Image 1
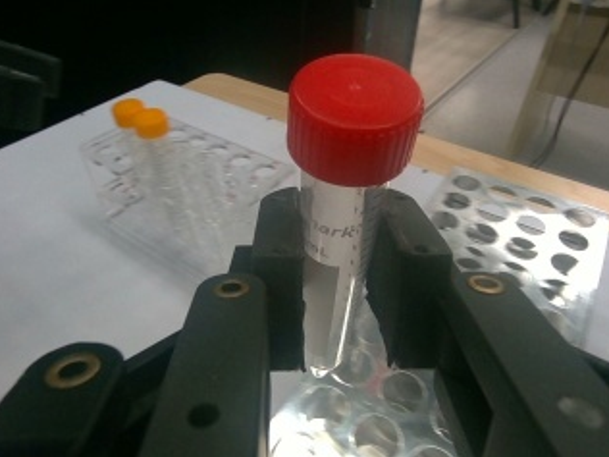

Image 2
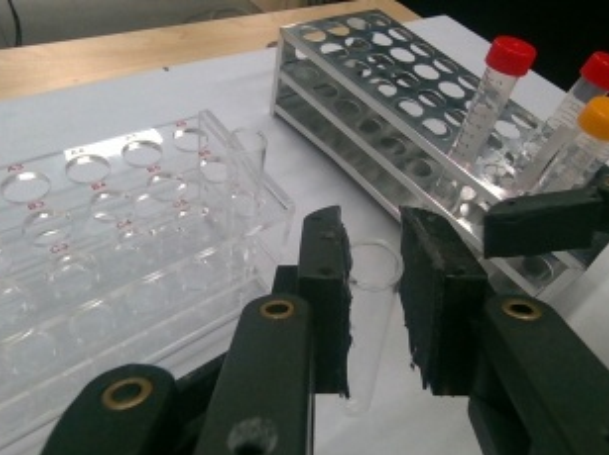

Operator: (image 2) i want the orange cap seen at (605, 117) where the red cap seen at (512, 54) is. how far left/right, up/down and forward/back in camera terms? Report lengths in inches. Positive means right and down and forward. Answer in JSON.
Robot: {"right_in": -1.6, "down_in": -1.2, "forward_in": 0.1}
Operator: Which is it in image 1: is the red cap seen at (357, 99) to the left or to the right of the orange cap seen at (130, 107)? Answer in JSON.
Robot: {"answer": "right"}
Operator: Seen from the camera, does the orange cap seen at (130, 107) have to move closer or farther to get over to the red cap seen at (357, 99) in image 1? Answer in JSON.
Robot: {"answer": "closer"}
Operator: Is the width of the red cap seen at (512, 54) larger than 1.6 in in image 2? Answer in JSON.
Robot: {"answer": false}
